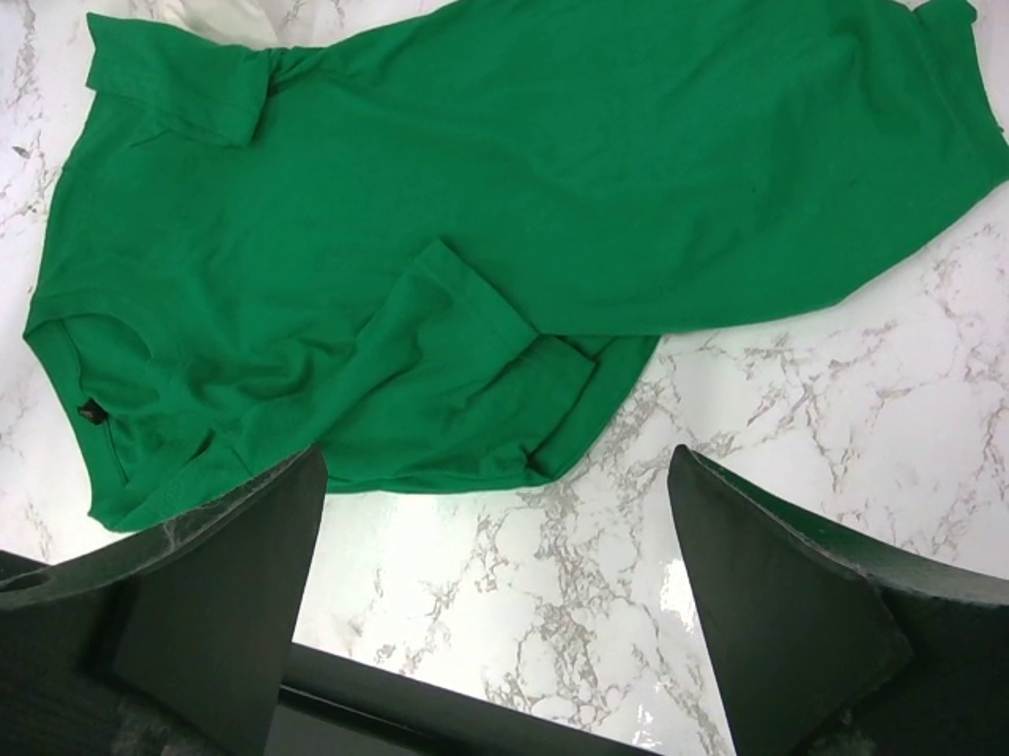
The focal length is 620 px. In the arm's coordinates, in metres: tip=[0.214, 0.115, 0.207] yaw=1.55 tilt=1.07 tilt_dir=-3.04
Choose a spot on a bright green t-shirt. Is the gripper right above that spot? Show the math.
Bright green t-shirt: at (404, 248)
Where the gripper would land: (575, 482)
Error right in the image ~ -0.099 m
Error up in the image ~ 0.142 m
Image right, in the arm's axes = (cos(yaw), sin(yaw)) = (cos(1.55), sin(1.55)) = (0.021, 1.000)
Image up, in the arm's axes = (-sin(yaw), cos(yaw)) = (-1.000, 0.021)
Move = error right * image right + error up * image up = -0.099 * (0.021, 1.000) + 0.142 * (-1.000, 0.021) = (-0.144, -0.096) m
Goal = tip + move = (0.214, 0.115) + (-0.144, -0.096) = (0.070, 0.019) m
Distance to move = sqrt((-0.144)**2 + (-0.096)**2) = 0.173 m
Lined up (within 0.02 m)? 0.173 >= 0.02, so no
